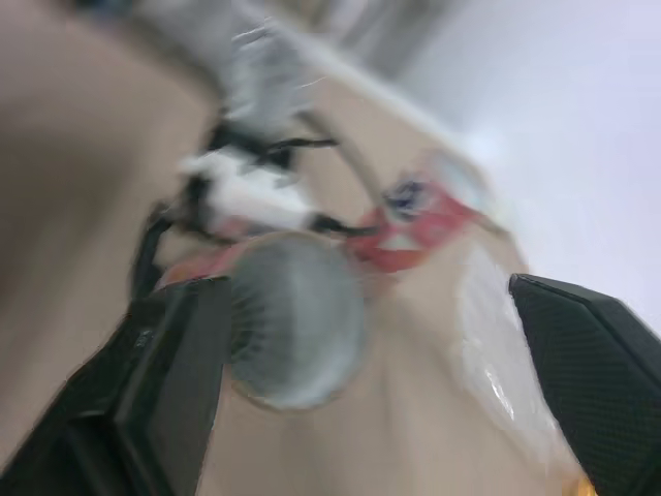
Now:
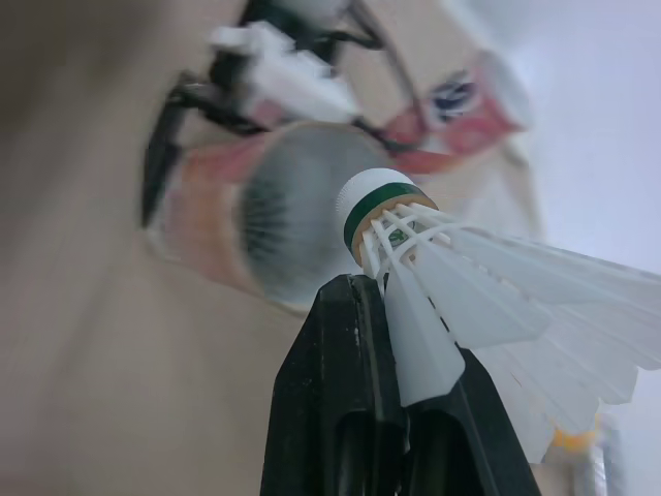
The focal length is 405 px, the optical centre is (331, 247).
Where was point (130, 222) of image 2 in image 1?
hidden
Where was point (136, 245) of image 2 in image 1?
hidden
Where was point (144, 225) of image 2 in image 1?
hidden
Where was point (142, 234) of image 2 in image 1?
hidden
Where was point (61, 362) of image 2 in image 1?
out of view
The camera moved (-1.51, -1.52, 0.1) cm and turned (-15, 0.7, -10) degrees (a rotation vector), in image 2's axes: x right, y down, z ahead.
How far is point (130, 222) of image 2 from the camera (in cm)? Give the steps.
In image 1: hidden, so can't triangulate
Depth by eye ≈ 23.7 cm
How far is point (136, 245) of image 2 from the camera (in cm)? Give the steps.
In image 1: hidden, so can't triangulate
Depth by eye ≈ 23.6 cm
